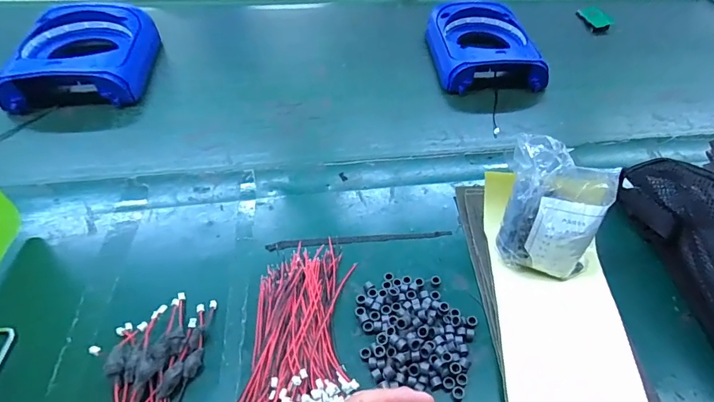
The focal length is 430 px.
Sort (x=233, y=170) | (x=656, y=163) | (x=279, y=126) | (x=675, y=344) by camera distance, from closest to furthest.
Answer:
(x=675, y=344), (x=656, y=163), (x=233, y=170), (x=279, y=126)

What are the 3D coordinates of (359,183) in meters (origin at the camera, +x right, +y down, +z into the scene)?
(0.006, -0.021, 0.529)

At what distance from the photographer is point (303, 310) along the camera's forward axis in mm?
408

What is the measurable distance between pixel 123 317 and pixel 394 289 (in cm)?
25.1

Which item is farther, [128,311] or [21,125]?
[21,125]

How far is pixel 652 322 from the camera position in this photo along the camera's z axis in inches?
15.15

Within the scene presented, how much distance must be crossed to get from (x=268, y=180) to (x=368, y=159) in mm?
126

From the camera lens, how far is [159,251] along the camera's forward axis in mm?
472

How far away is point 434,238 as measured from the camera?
47.0cm

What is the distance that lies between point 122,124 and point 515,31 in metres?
0.63

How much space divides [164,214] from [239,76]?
324mm

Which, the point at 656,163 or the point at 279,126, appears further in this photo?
the point at 279,126

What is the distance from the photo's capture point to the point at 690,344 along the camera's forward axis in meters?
0.37

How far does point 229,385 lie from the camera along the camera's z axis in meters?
0.38

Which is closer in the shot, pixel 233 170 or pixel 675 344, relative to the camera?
pixel 675 344

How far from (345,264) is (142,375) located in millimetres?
193

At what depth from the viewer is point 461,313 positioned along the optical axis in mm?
400

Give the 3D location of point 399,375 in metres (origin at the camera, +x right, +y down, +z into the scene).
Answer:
(0.038, 0.148, 0.363)

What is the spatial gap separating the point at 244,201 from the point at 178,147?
14.1 cm

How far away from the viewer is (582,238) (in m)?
0.38

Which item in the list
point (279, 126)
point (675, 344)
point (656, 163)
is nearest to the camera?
point (675, 344)

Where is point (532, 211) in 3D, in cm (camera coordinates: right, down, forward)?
(16.6, 1.0, 38.3)

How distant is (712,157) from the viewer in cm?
45.0
